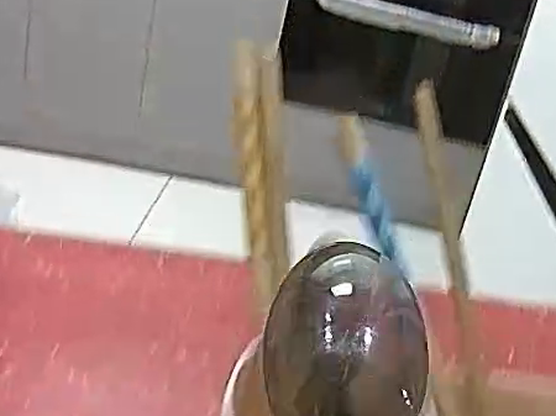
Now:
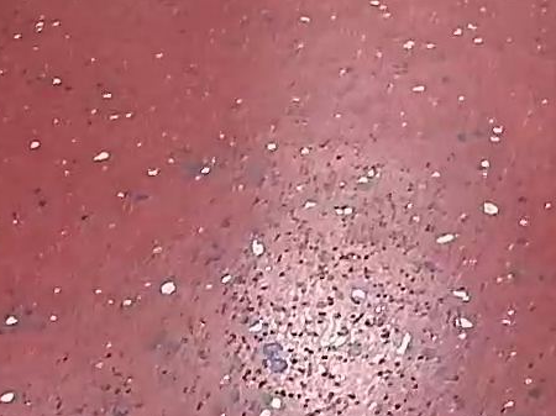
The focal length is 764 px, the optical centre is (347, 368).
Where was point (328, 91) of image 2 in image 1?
out of view
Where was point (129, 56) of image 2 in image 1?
out of view
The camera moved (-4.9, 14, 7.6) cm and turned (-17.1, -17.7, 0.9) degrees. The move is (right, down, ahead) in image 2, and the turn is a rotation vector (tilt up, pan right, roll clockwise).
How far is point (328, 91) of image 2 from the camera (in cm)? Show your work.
Same point in image 1: out of view, so can't triangulate
Depth by eye ≈ 23.0 cm
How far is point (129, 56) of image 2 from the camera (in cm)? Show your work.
Same point in image 1: out of view, so can't triangulate
Depth by eye ≈ 24.5 cm
